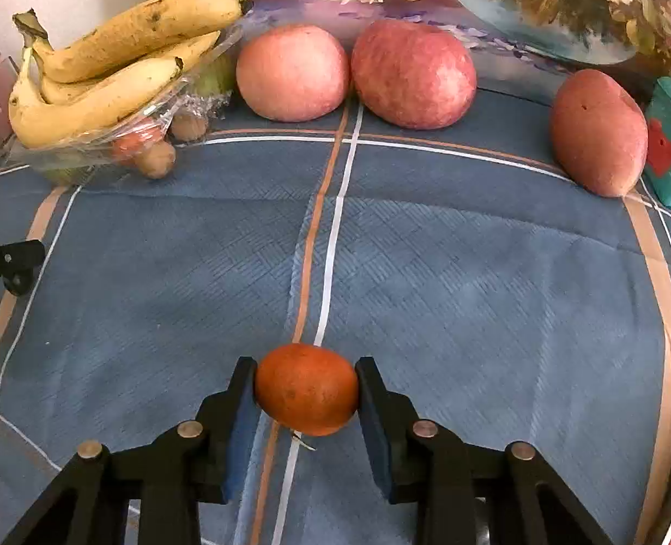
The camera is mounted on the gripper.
The point at (442, 251) is at a depth of 15.1cm.
Going straight from the point at (215, 430) to the point at (538, 412) covers 12.9cm.
Of the point at (28, 328) and the point at (215, 430), the more distant from the viewpoint is the point at (28, 328).
The camera is separated from the point at (317, 156) by 18.5cm.
